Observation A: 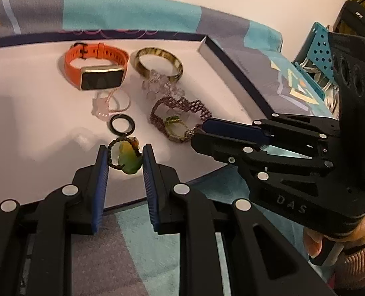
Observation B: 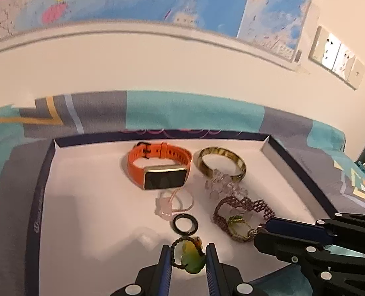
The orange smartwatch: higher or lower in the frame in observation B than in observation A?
Lower.
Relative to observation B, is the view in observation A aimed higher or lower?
Lower.
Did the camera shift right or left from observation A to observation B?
Left.
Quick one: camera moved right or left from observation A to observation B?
Left.
